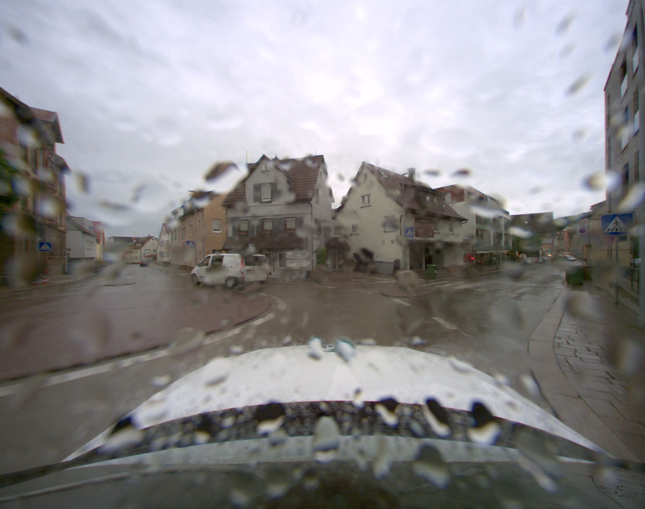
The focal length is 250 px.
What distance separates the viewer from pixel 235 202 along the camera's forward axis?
62.5 feet

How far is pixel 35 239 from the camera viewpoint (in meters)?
21.7

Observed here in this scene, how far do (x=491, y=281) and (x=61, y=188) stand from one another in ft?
151

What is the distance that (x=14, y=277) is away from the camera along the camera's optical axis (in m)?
17.5

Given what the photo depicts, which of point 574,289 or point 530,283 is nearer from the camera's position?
point 574,289

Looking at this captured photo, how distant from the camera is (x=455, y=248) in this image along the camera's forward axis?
1017 inches

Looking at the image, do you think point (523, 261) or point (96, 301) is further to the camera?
point (523, 261)

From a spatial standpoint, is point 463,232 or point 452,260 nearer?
point 452,260

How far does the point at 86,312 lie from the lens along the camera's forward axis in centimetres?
666

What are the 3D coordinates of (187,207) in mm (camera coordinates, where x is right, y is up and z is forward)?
(-17799, 6094, 32840)

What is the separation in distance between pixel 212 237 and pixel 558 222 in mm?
31236

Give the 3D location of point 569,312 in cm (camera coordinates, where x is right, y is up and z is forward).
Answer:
(643, -148, 625)

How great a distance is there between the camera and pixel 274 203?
60.3 ft

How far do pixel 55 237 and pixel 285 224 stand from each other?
2592cm

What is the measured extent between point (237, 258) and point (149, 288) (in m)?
5.02

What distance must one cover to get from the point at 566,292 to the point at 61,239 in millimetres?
46897

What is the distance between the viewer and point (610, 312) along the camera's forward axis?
6367mm

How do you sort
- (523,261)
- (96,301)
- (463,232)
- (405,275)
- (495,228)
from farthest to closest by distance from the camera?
1. (523,261)
2. (495,228)
3. (463,232)
4. (405,275)
5. (96,301)

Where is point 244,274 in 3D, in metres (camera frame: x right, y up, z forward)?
(-3.81, -0.95, 12.11)

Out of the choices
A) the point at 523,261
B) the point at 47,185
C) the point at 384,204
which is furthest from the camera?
the point at 523,261

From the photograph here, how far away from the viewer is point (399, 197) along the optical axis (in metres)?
21.1

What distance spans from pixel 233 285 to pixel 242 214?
821 centimetres

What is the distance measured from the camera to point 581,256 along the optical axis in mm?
8961
